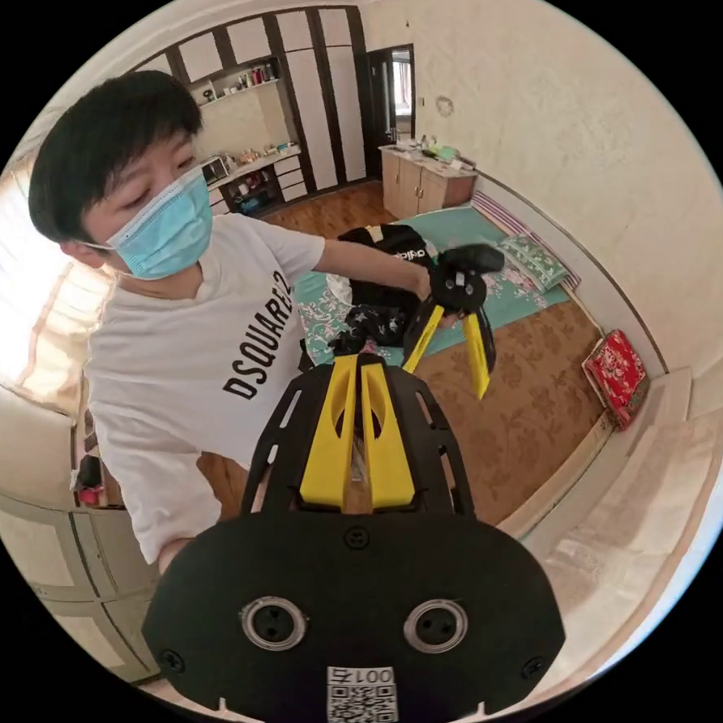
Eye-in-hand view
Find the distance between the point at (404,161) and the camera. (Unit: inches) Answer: 95.3 in.
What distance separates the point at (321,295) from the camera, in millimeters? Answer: 1743 mm.
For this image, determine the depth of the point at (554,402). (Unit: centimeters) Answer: 131.0 cm.
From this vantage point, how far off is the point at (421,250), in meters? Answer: 1.730 m.
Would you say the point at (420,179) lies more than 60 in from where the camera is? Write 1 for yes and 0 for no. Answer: 1
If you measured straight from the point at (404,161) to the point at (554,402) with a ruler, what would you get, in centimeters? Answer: 339.7 cm.
